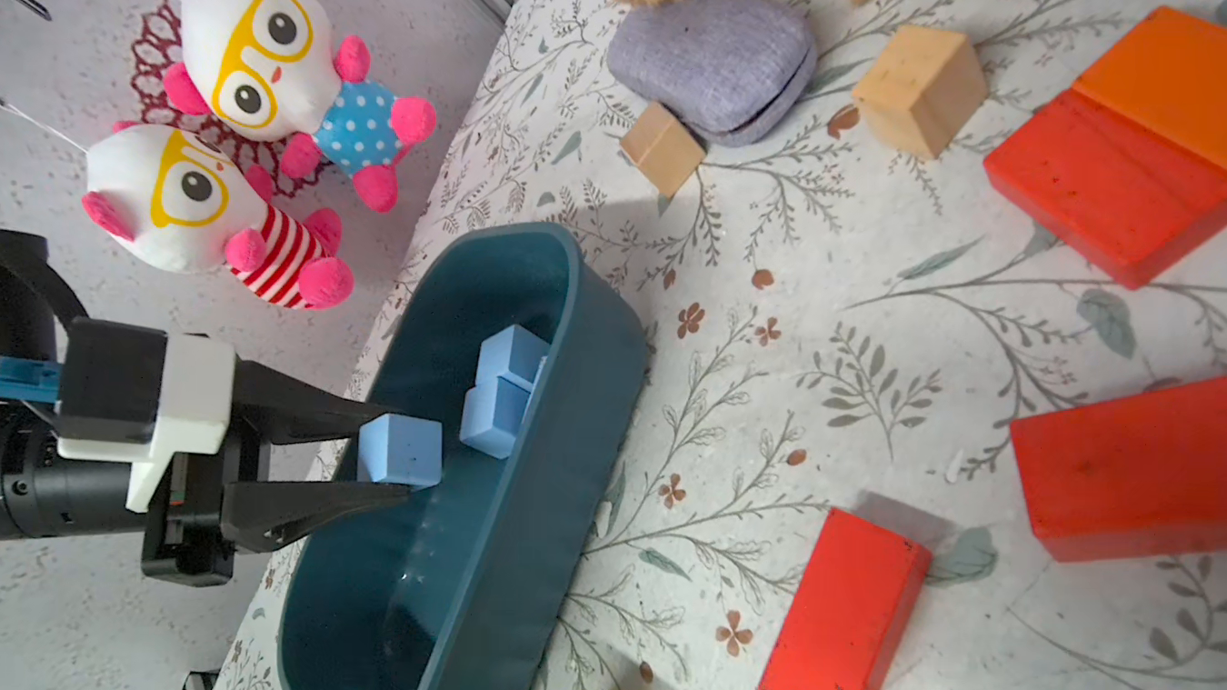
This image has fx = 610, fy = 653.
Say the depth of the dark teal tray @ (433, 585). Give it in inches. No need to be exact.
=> 14 in
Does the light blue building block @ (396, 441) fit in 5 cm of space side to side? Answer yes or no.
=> yes
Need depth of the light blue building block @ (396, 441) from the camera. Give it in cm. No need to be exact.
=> 28 cm
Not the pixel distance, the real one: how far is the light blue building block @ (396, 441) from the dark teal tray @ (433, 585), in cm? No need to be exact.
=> 12 cm
